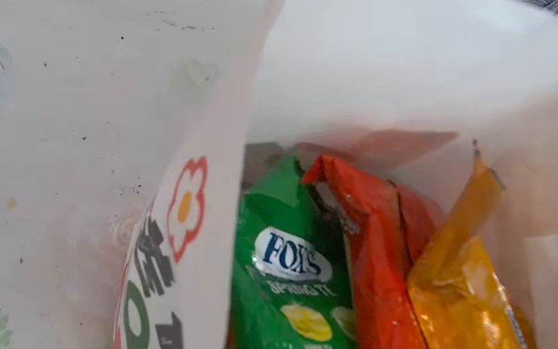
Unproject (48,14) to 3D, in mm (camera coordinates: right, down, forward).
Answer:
(-194, -125, 348)

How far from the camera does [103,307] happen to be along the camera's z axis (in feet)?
0.945

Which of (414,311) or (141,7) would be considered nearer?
(414,311)

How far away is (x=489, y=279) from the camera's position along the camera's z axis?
15.2 centimetres

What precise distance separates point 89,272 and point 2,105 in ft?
0.440

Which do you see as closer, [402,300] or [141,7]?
[402,300]

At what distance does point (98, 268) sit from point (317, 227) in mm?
194

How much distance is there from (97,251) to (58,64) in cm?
14.7

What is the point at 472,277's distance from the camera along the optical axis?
15.1 centimetres

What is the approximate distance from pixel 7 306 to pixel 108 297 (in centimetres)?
6.4

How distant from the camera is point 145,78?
37.2cm

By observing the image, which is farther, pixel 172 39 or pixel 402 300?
pixel 172 39

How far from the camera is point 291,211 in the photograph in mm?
169

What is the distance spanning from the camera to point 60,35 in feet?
1.139

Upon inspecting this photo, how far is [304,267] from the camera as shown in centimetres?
16.0

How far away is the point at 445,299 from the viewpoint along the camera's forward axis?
152 mm

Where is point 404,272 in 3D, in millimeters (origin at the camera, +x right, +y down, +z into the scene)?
(41, 32, 161)
